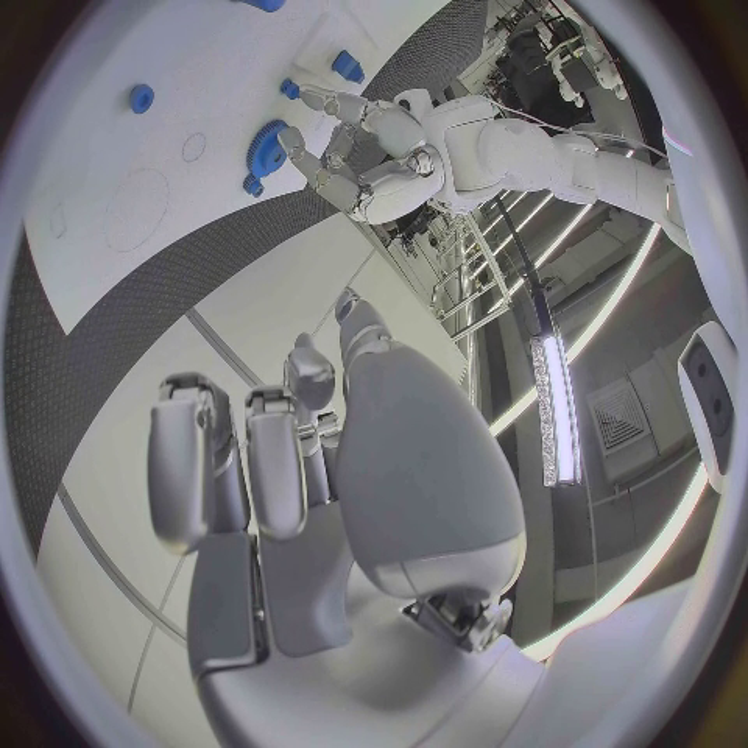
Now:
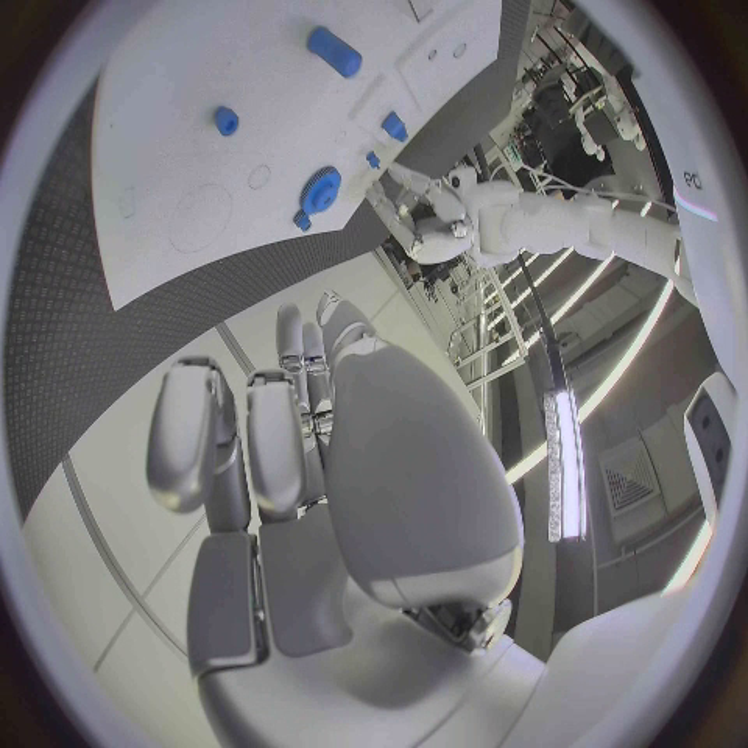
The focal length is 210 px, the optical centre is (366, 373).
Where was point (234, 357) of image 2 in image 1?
[211, 345]
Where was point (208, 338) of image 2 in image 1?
[179, 331]
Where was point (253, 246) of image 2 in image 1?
[202, 225]
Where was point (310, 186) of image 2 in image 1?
[256, 145]
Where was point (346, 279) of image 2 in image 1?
[319, 244]
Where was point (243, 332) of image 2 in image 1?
[219, 318]
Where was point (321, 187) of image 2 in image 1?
[269, 145]
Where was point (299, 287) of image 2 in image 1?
[271, 260]
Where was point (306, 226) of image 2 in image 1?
[258, 191]
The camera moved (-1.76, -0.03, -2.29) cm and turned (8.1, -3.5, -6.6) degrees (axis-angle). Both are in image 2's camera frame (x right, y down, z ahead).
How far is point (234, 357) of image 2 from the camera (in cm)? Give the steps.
In image 1: (211, 345)
Lens distortion: too large to triangulate
Estimated depth ≈ 89.3 cm
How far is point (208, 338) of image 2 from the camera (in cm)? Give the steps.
In image 1: (179, 331)
Lens distortion: too large to triangulate
Estimated depth ≈ 80.9 cm
